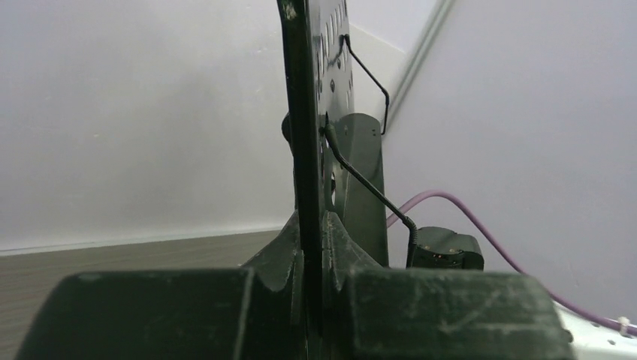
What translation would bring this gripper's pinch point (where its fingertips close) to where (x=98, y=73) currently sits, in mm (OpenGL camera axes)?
(-350, 193, -367)

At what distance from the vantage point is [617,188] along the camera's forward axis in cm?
58.2

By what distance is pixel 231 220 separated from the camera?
845 mm

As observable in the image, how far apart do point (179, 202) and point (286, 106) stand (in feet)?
1.069

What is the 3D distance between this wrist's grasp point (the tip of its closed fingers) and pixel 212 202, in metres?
0.680

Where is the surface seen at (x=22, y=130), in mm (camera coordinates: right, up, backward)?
(-461, 81, -501)

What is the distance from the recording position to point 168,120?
0.618 meters

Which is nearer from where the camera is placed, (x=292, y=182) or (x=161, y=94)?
(x=161, y=94)

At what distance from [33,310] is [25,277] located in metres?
0.075

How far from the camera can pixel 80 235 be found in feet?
2.099

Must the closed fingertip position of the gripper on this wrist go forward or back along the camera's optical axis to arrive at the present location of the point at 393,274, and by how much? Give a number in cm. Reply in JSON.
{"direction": "back", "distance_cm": 11.5}

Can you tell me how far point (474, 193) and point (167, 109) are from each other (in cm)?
69.5

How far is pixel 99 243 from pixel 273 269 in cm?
72.5

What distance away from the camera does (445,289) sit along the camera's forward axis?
0.109 ft

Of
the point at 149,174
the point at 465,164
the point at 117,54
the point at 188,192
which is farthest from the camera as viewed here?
the point at 465,164

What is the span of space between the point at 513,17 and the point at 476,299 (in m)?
0.884

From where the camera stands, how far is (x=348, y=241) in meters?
0.107

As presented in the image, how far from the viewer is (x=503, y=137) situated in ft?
2.380

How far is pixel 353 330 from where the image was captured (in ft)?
0.102

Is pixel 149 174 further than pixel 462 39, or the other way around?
pixel 462 39

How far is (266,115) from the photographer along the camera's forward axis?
73.2cm

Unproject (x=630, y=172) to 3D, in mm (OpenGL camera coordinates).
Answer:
(555, 17, -570)

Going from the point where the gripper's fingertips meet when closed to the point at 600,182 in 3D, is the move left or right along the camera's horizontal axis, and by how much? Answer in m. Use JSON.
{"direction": "right", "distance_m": 0.530}

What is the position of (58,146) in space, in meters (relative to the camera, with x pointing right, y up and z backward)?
(-0.435, 0.060, -0.539)

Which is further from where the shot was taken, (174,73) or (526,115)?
(526,115)

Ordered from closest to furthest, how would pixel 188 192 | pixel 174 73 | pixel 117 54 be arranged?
pixel 117 54
pixel 174 73
pixel 188 192

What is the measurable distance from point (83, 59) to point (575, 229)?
91.8 centimetres
